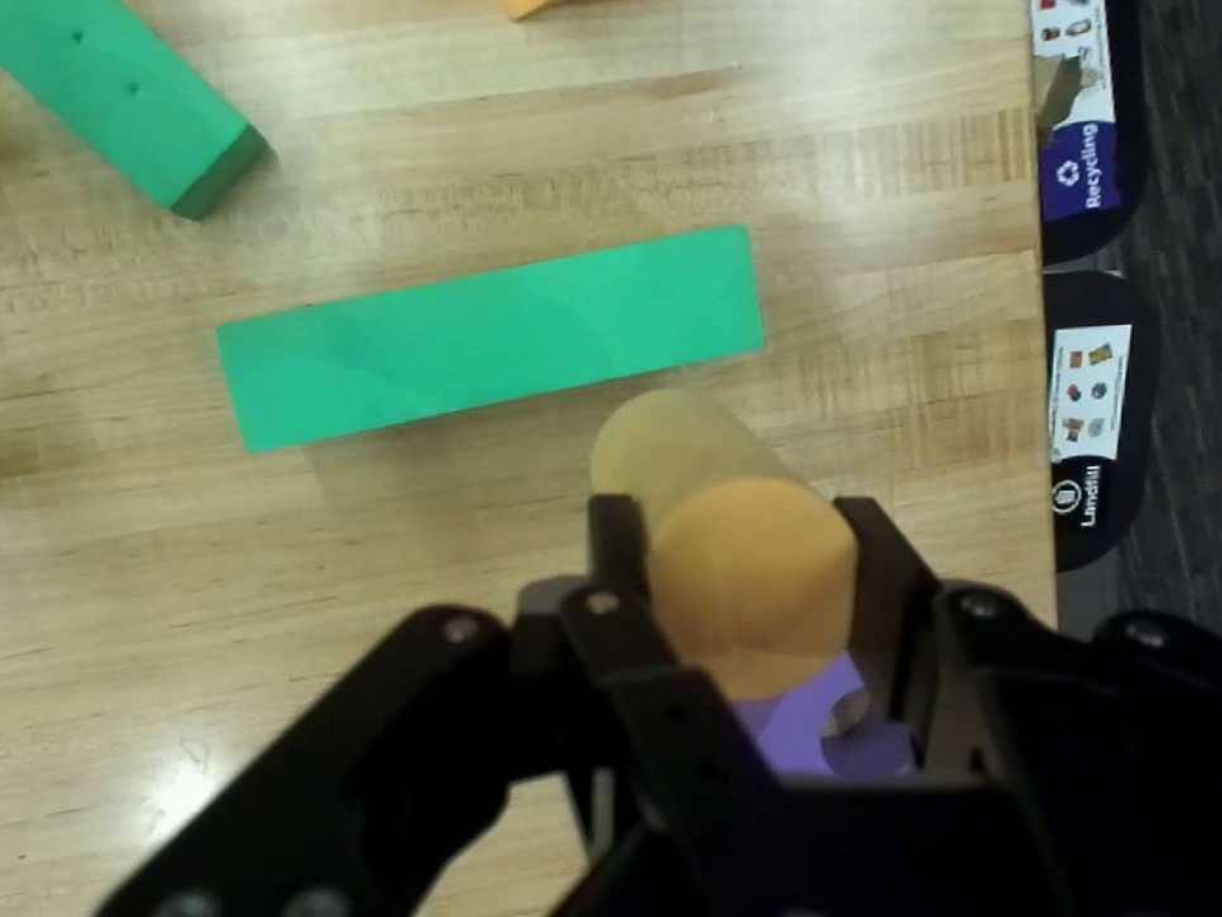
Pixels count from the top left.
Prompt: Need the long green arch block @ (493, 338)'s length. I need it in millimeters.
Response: I'd guess 151 mm.

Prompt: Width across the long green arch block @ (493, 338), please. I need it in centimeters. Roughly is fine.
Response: Approximately 4 cm.

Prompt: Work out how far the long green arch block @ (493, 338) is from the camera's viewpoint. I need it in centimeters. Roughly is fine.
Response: The depth is 26 cm.

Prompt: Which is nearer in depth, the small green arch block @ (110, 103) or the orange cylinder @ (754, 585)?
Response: Should be the orange cylinder.

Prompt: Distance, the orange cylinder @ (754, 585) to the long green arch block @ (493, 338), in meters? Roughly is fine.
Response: Looks like 0.14 m.

